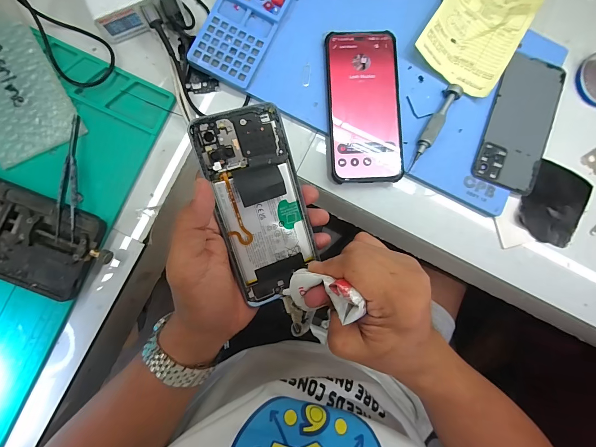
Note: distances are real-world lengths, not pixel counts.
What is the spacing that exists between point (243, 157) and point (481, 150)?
0.270 meters

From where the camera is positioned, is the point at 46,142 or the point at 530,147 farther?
the point at 530,147

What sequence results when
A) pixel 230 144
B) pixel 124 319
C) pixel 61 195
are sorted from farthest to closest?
pixel 124 319 > pixel 61 195 > pixel 230 144

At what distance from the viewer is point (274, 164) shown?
0.255 metres

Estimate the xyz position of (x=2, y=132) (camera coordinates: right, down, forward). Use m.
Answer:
(-0.303, -0.094, 0.315)

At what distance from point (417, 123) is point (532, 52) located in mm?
169

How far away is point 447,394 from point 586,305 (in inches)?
9.39

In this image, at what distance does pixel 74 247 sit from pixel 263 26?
0.303 metres

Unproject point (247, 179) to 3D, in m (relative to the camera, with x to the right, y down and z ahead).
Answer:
(-0.041, -0.036, 0.248)

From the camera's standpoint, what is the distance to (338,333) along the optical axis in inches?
9.06

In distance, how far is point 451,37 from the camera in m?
0.351

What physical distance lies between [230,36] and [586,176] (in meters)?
0.446

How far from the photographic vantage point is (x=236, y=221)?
0.836 feet

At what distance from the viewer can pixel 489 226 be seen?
35.1cm

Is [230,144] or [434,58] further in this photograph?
[434,58]

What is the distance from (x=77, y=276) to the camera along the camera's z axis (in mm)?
305

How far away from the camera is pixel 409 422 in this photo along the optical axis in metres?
0.355

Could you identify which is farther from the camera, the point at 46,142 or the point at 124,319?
the point at 124,319

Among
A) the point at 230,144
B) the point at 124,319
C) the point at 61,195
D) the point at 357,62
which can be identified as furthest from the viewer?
the point at 124,319

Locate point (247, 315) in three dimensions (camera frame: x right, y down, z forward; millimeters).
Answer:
(-44, 81, 269)

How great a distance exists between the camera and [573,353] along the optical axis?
2.179ft

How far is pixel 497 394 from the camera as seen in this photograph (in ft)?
0.922

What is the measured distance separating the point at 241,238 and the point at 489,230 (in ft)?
0.930
